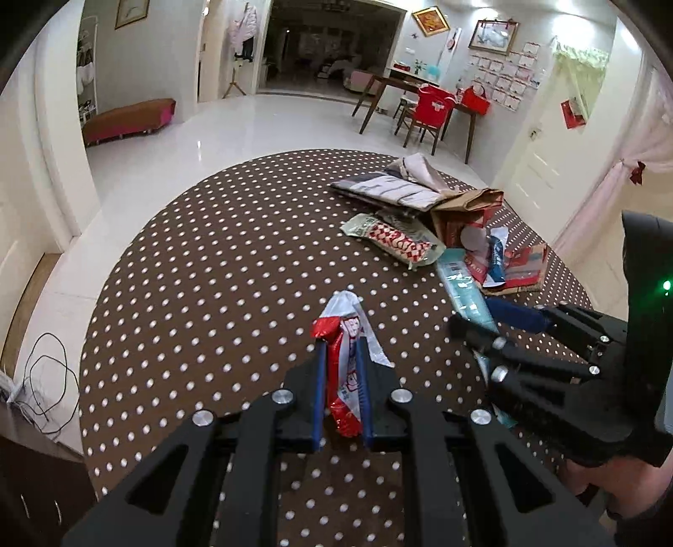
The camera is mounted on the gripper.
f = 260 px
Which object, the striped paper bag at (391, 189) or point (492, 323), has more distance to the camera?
the striped paper bag at (391, 189)

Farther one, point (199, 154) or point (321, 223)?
point (199, 154)

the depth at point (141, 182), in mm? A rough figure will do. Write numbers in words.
one thousand three hundred sixty-two millimetres

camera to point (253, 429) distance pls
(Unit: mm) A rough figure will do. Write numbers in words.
sixty-one millimetres

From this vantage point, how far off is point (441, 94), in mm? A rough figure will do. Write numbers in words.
two thousand eighty millimetres

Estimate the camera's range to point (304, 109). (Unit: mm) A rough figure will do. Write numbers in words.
two thousand nine hundred eighty-one millimetres

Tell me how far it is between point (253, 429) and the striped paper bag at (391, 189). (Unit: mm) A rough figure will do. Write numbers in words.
two hundred nineteen millimetres

